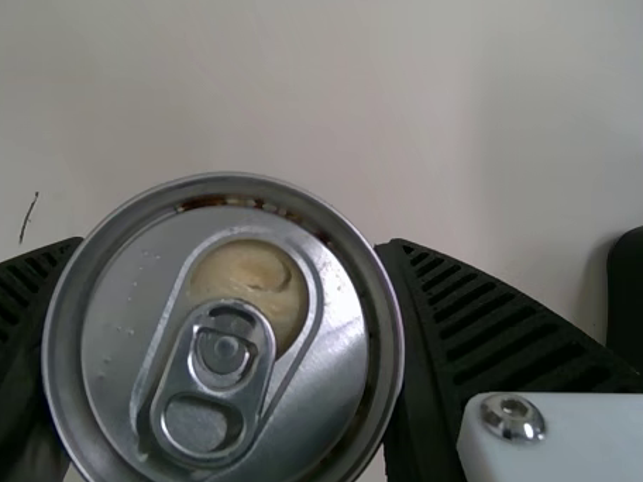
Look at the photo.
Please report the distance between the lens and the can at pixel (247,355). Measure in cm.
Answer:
9.2 cm from the camera.
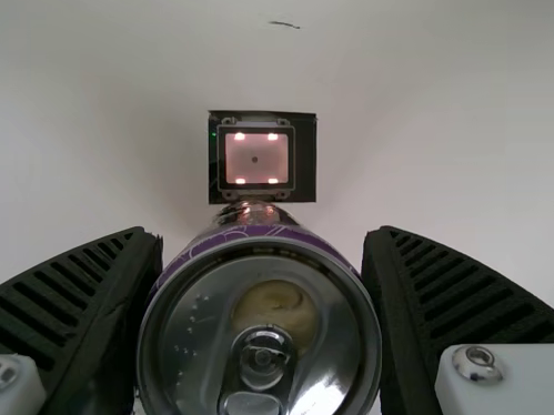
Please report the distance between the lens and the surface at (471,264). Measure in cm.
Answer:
9.7 cm from the camera.
